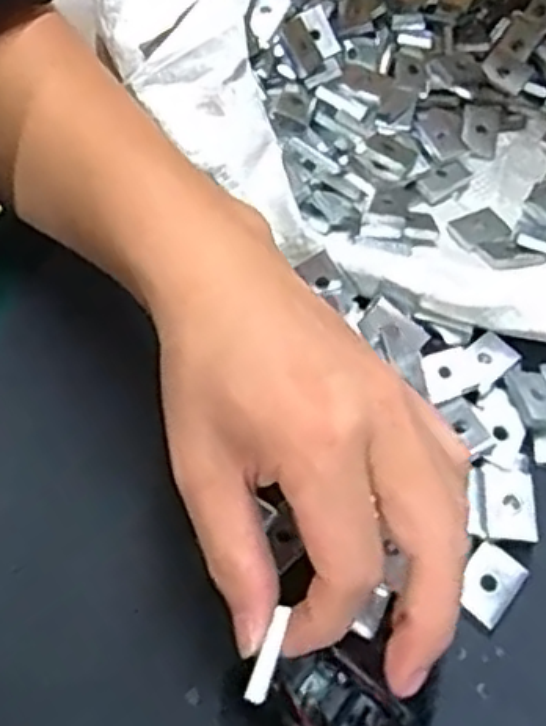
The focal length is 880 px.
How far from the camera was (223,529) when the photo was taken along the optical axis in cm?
28.7

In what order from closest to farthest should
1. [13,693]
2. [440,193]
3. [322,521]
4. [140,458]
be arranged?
[322,521], [13,693], [140,458], [440,193]

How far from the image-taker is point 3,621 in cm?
34.5

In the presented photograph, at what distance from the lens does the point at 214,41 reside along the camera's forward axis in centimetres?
39.1

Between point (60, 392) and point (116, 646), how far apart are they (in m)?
0.107

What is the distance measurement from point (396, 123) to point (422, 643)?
0.276 metres

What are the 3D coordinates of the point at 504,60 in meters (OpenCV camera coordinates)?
(0.134, -0.175, 0.487)

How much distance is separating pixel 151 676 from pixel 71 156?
0.628 feet

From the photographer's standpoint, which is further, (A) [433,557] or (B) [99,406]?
(B) [99,406]

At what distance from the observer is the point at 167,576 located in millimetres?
351

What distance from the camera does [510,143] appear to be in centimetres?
47.7

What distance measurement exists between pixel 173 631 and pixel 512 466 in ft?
0.486

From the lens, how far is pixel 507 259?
0.419 meters

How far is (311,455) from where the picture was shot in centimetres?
26.0

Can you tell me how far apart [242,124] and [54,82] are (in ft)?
0.296

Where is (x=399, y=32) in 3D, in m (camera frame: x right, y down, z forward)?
(0.072, -0.187, 0.476)

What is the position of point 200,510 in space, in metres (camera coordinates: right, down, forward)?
(-0.023, 0.045, 0.290)

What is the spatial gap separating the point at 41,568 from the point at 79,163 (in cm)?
15.5

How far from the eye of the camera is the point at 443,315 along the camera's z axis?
1.301ft

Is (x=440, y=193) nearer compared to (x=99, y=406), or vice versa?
(x=99, y=406)

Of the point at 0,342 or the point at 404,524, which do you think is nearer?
the point at 404,524

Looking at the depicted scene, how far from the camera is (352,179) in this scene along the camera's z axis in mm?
436

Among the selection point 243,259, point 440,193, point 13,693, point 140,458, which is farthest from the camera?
point 440,193
